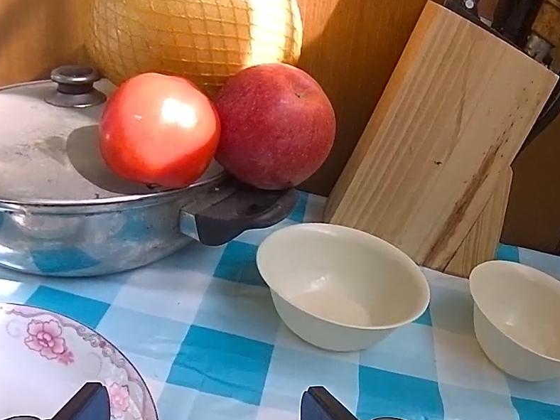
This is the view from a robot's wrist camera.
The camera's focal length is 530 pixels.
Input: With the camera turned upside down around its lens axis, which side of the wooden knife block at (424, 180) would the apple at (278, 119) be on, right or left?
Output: right
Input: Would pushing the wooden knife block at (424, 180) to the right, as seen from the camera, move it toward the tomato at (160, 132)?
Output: no
